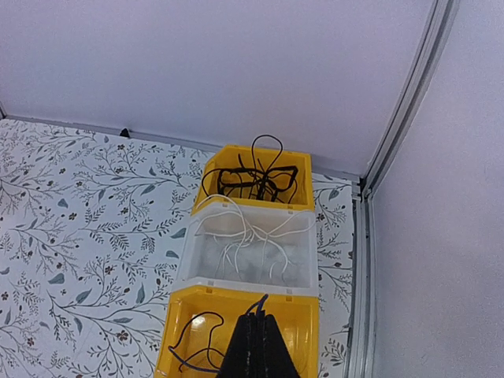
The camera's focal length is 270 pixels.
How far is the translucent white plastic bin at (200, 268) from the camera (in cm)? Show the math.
Physical size: about 17.6 cm
Opposite edges: (184, 245), (316, 251)
Apparent size = sqrt((316 - 184)^2 + (251 - 245)^2) = 132 px
Distance = focal length * physical size / apparent size = 270 * 17.6 / 132 = 36.0 cm
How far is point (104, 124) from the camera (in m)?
0.605
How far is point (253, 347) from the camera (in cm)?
7.3
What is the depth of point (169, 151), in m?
0.538
